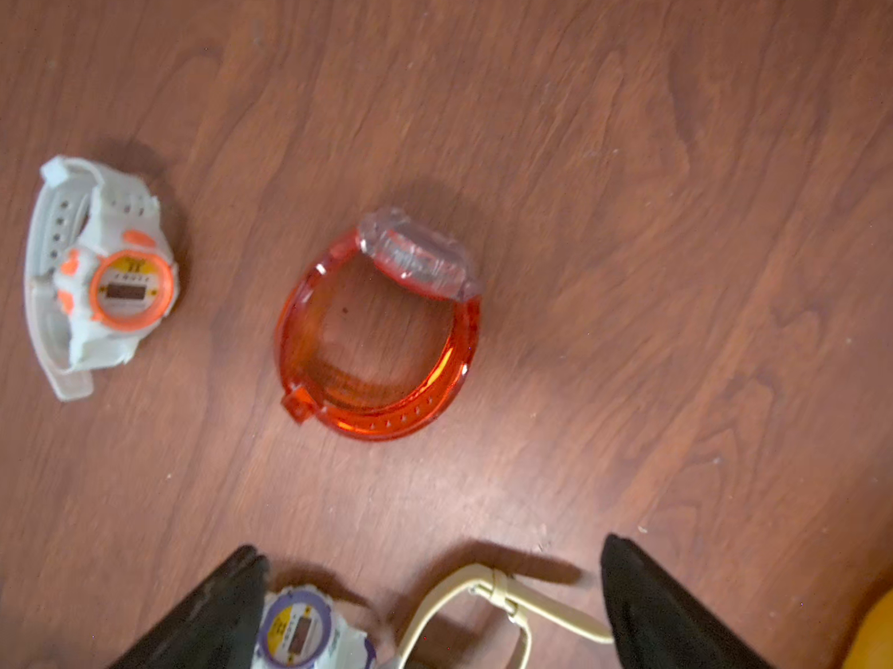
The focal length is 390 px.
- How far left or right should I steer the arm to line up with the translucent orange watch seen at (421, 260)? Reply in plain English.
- 0.6 cm to the left, more or less.
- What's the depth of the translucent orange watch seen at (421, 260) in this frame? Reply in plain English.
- 11.7 cm or so.
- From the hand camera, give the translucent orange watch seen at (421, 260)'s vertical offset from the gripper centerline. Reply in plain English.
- You need 5.4 cm up.
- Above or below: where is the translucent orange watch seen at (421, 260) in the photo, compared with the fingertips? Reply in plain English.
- In the photo, the translucent orange watch seen at (421, 260) is above the fingertips.
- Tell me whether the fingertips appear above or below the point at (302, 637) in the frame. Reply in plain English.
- The fingertips appear above the point at (302, 637) in the frame.
